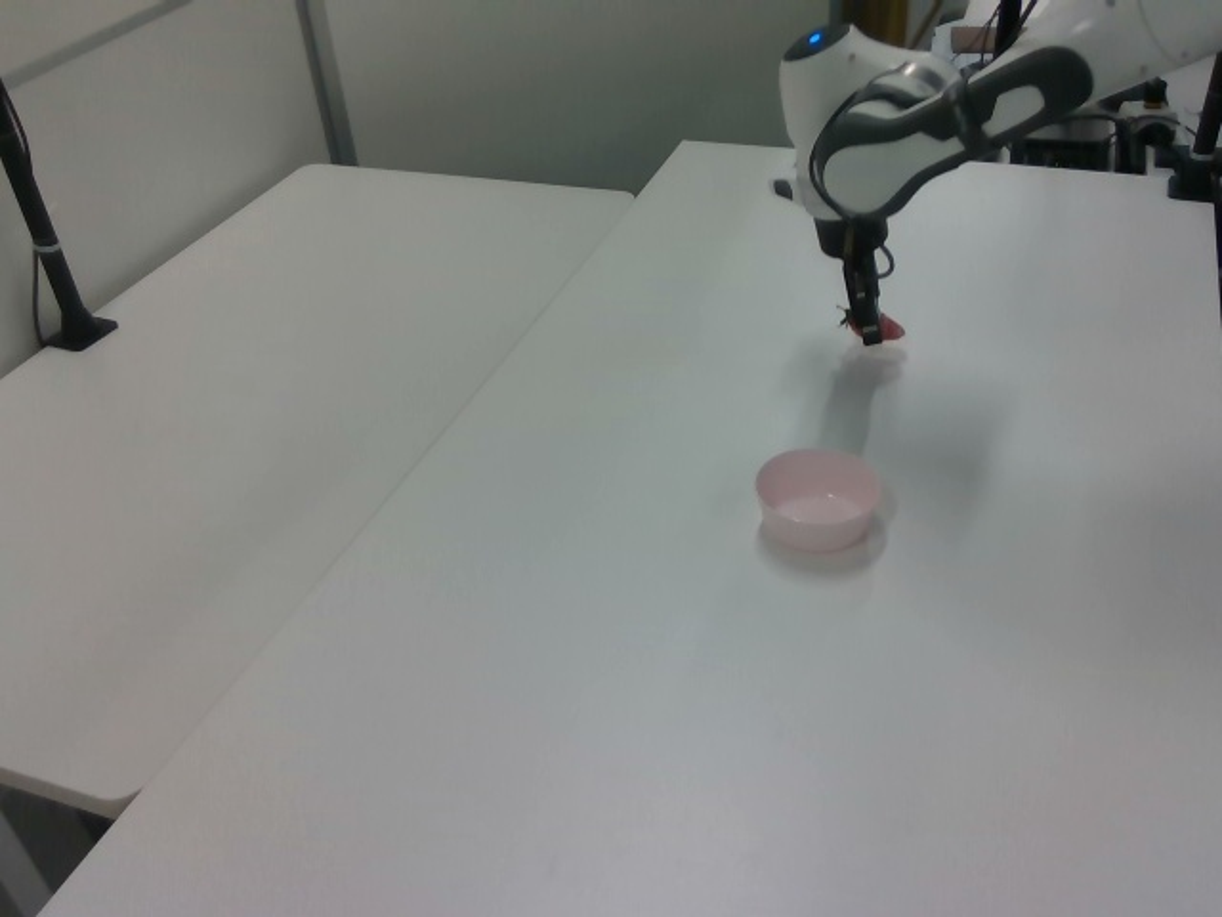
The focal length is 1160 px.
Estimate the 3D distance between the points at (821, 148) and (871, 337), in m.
0.31
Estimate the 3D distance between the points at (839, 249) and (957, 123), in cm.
27.4
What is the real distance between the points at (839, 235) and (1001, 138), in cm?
27.2
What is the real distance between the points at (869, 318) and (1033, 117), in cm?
36.0
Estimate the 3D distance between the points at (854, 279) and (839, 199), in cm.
19.7
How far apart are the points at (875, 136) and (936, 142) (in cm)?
5.5
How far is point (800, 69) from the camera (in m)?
1.12
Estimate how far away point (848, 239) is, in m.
1.24
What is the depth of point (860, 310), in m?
1.27
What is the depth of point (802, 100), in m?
1.13
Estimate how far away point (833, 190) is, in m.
1.08
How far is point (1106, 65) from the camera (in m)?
0.92
